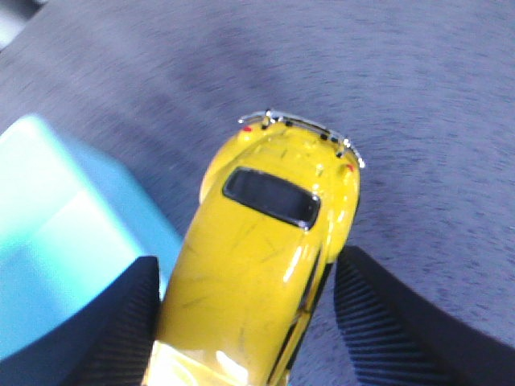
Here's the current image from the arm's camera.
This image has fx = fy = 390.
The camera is 31 centimetres above the work surface.
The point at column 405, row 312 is 22 centimetres above the work surface.
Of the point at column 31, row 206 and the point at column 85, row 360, the point at column 31, row 206 is lower.
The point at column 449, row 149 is 0 centimetres above the work surface.
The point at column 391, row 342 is 22 centimetres above the work surface.
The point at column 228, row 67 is 0 centimetres above the work surface.
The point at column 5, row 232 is 4 centimetres above the work surface.
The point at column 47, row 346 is 25 centimetres above the work surface.
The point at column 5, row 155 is 10 centimetres above the work surface.
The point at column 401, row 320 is 23 centimetres above the work surface.
